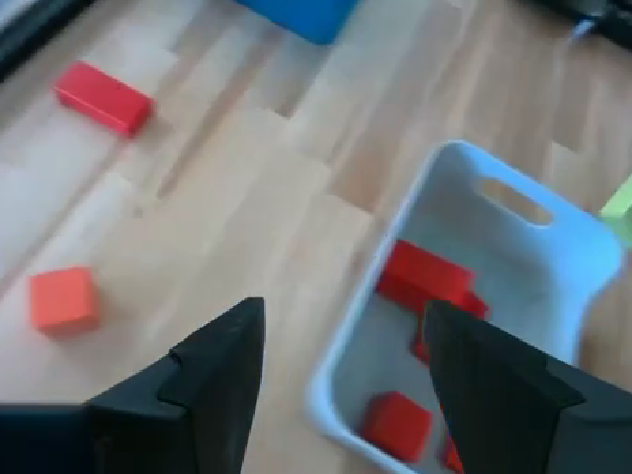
Depth-wise, which is further back, the point at [535, 425] or the point at [290, 288]? Reply in plain English.
Answer:
The farther one is the point at [290, 288].
From the camera, how far is the point at [367, 420]? (in centimetres) Reply in plain English.
Answer:
Around 27.3 cm.
I want to know how far the point at [593, 388] is from the camera. (in centimetres) Reply in plain English.
Answer:
Roughly 6.5 cm from the viewpoint.
Not the pixel distance, the real one: how far is the point at [593, 388] from the point at [219, 288]? (in centimetres) Reply in plain English.
Answer:
The distance is about 24.8 cm.
Camera distance of the point at [467, 160]? (in centimetres) Reply in plain English.
Answer:
The depth is 29.2 cm.
Find the depth of the point at [491, 147]. (in centimetres) Reply in plain English.
Answer:
It's 40.3 cm away.
